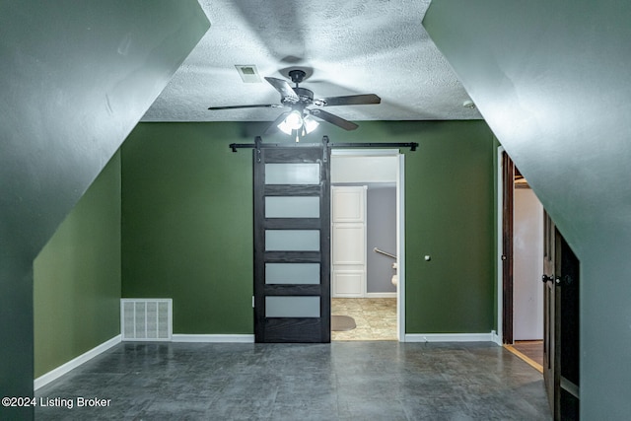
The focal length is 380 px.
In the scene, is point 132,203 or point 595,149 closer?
point 595,149

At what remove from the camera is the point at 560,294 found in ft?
8.47

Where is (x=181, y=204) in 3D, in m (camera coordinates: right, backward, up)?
(-1.56, -4.48, 0.07)

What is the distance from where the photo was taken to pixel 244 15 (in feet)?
7.23

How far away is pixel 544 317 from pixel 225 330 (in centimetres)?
322

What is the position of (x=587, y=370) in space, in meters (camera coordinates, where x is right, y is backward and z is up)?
(0.94, -1.33, -0.55)

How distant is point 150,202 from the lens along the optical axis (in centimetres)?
448

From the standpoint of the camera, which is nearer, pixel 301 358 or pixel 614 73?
pixel 614 73

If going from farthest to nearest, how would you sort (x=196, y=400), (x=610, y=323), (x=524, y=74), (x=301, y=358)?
(x=301, y=358) > (x=196, y=400) > (x=524, y=74) > (x=610, y=323)

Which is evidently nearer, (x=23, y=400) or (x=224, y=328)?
(x=23, y=400)

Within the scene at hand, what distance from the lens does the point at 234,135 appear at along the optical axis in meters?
4.50

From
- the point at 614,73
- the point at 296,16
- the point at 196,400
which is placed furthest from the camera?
the point at 196,400

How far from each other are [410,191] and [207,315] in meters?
2.75

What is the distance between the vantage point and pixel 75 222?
145 inches

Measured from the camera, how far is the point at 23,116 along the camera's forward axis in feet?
3.67

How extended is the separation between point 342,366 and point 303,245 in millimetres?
1412

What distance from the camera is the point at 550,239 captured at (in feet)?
9.57

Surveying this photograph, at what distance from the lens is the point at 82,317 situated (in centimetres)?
376

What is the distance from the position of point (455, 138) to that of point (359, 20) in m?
2.61

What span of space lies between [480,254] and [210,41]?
3.61 m

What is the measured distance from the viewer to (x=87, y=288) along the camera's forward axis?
12.6 feet

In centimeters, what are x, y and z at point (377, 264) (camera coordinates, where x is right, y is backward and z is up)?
(116, -723, -102)

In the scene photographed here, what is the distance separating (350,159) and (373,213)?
115 centimetres
